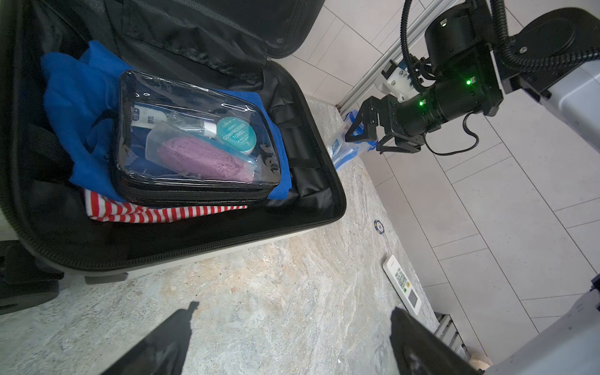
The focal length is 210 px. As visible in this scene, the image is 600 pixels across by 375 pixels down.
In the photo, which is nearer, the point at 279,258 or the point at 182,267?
the point at 182,267

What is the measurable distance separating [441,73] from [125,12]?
44.2 centimetres

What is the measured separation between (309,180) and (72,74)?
321 mm

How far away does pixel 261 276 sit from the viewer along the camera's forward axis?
331 mm

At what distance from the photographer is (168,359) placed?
75mm

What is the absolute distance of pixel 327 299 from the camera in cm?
38.5

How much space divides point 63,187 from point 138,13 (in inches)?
9.69

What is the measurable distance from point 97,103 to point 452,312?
87.4 centimetres

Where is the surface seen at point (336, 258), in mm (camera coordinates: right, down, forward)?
(95, 120, 442)

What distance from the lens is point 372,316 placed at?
0.432 meters

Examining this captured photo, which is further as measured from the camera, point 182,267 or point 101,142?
point 182,267

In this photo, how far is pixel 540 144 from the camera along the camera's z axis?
0.467 metres

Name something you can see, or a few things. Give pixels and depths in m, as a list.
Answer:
- small round chip [378, 226]: 0.591 m
- white remote control [402, 285]: 0.518 m
- red-and-white striped garment [146, 214]: 0.224 m

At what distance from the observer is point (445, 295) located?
0.619m

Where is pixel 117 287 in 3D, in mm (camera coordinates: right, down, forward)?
(-189, 91, 228)

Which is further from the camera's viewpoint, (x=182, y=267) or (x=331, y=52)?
(x=331, y=52)

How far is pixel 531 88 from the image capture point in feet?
0.848

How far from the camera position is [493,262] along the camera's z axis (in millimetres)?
536
